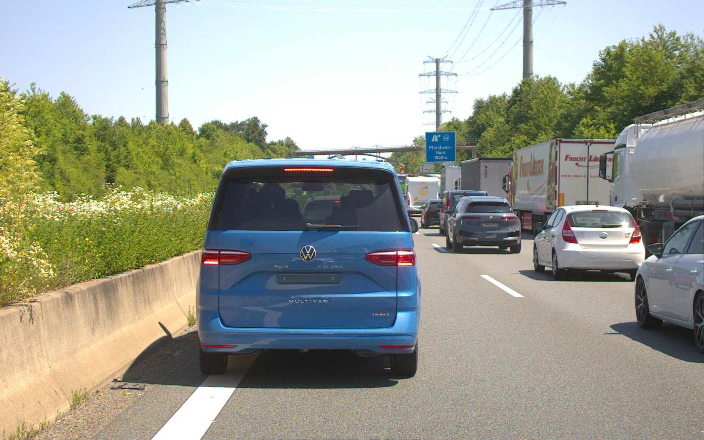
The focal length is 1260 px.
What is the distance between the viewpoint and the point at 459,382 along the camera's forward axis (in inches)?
420

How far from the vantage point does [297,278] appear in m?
10.1

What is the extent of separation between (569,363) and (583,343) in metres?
1.82

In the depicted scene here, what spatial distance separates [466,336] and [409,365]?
13.1 ft

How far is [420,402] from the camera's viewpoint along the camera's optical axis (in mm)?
9575

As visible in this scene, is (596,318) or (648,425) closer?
(648,425)

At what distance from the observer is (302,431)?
27.5 feet

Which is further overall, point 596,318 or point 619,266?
point 619,266

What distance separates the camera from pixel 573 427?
8.64 metres

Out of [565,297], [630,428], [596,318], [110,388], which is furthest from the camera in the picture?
[565,297]

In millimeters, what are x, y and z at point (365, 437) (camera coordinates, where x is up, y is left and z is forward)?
(-1428, -100, 8123)

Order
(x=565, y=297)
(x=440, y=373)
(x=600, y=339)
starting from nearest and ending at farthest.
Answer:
(x=440, y=373) < (x=600, y=339) < (x=565, y=297)

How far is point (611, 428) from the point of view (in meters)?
8.54

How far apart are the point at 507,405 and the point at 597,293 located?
1185cm

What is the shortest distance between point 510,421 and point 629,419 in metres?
0.84

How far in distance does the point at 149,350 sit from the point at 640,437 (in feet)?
17.2

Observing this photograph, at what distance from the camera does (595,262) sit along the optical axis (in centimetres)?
2409

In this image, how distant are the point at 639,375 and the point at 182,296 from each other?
575cm

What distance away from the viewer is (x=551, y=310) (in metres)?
18.1

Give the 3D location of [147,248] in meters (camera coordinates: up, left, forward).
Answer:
(-0.33, 2.05, 12.71)

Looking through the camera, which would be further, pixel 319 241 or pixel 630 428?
pixel 319 241

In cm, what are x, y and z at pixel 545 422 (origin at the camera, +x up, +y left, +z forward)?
(-143, -137, 878)

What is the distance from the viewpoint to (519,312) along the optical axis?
57.3ft
